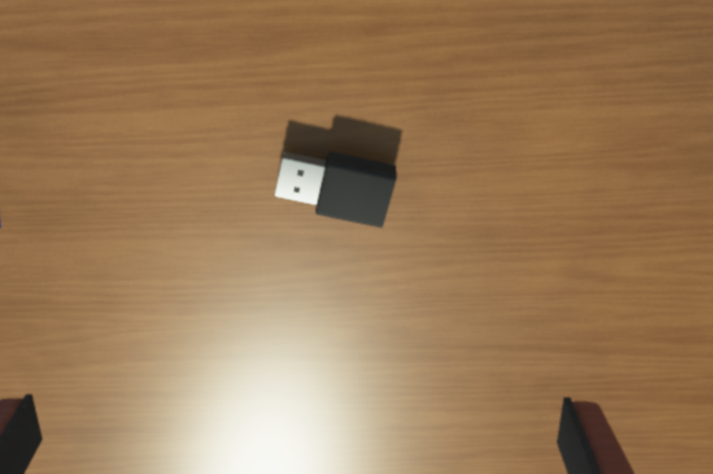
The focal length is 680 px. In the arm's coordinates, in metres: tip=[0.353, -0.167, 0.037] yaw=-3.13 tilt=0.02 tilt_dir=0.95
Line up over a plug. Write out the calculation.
Plug: at (339, 185)
Going straight down, the gripper lands at: (320, 209)
Gap right in the image: about 0.006 m
Gap up in the image: about 0.012 m
Image right, in the arm's axes = (cos(yaw), sin(yaw)) = (cos(-3.13), sin(-3.13)) = (-1.000, -0.012)
Image up, in the arm's axes = (-sin(yaw), cos(yaw)) = (0.012, -1.000)
Move = gap right * image right + gap up * image up = 0.006 * (-1.000, -0.012) + 0.012 * (0.012, -1.000) = (-0.006, -0.012) m
New position = tip + move = (0.353, -0.167) + (-0.006, -0.012) = (0.347, -0.179) m
Distance to move = sqrt((-0.006)^2 + (-0.012)^2) = 0.013 m
Lined up before the move (within 0.02 m)? 0.013 < 0.02, so yes
